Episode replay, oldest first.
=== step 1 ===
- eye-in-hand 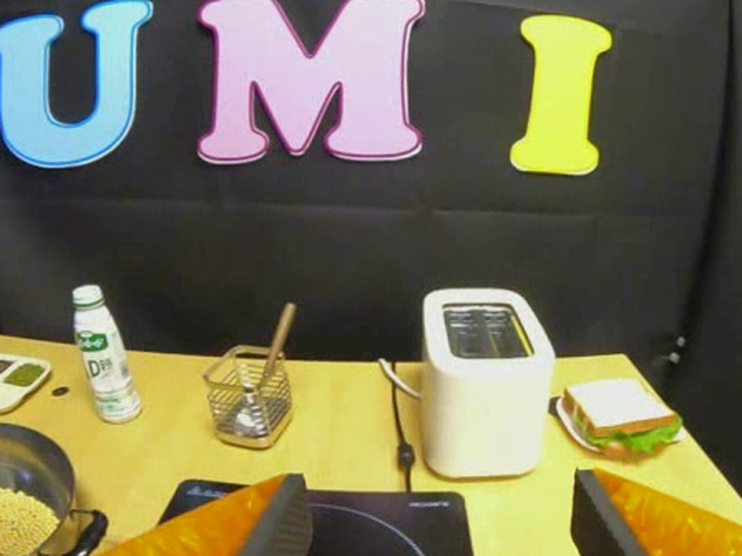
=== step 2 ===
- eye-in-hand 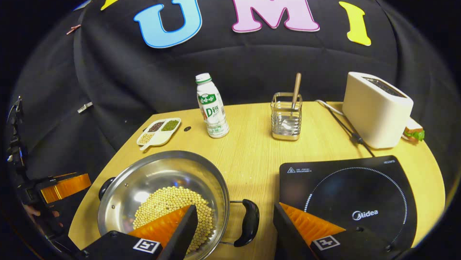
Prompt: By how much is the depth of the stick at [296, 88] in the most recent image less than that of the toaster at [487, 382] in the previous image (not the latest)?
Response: 0.110 m

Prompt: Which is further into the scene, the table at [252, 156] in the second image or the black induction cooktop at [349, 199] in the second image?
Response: the table

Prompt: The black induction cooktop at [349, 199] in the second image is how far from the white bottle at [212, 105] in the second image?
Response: ~0.404 m

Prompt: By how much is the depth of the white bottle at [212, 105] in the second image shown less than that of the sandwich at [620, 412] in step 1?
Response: 0.181 m

